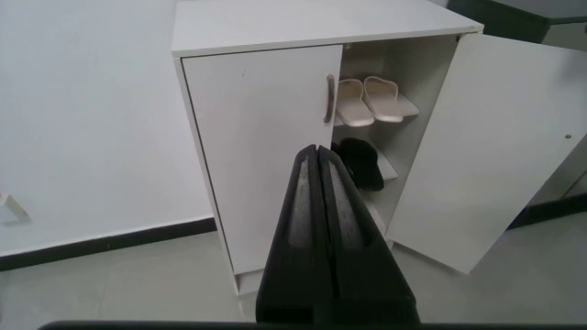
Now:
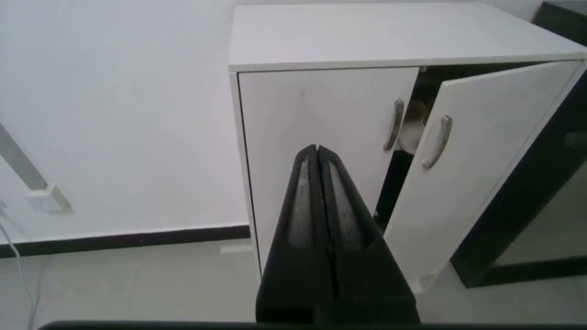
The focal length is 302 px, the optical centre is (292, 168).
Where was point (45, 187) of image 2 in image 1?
out of view
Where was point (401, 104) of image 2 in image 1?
[332, 79]
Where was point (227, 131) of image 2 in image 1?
[183, 125]
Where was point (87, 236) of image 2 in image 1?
[49, 246]
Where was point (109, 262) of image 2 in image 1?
[76, 270]
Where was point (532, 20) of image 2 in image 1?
[445, 5]
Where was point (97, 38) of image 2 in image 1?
[40, 39]
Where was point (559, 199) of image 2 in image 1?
hidden
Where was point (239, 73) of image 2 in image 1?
[183, 59]
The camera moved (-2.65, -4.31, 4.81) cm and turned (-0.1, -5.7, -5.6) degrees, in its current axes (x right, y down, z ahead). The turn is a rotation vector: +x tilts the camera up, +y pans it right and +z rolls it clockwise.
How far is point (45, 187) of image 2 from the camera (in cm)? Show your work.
In image 1: out of view, so can't triangulate
Depth ≈ 77.2 cm
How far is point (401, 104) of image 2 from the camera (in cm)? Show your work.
In image 1: (332, 79)
Lens distortion: small
With the camera's turn undone = (332, 79) rotated by (0.1, 5.7, 5.6) degrees = (372, 83)
Shift in x = 372 - 401 = -29 px
Pixels from centre = 372 - 292 = 80 px
Depth = (focal length × move right - pixels from centre × move ahead) / shift = (302 × (-2.65) - 80 × 4.81) / (-29) = (-800.3 - 384.8) / (-29) = -1185.1 / (-29) = 40.9 cm
